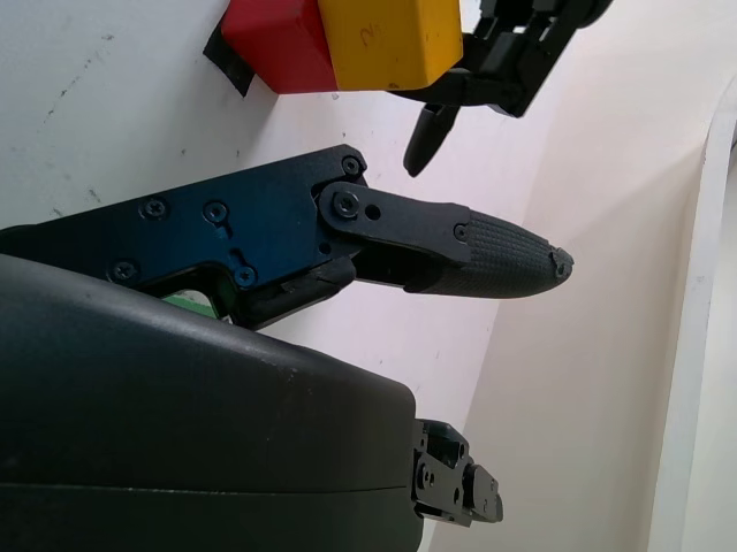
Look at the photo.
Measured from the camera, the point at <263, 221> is 8.2cm away.
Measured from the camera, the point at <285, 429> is 6.8cm away.
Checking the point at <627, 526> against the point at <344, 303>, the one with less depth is the point at <344, 303>.
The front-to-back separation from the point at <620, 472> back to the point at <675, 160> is 10.2cm.
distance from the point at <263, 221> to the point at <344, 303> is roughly 25.9cm
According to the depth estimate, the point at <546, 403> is 70.5cm from the camera.
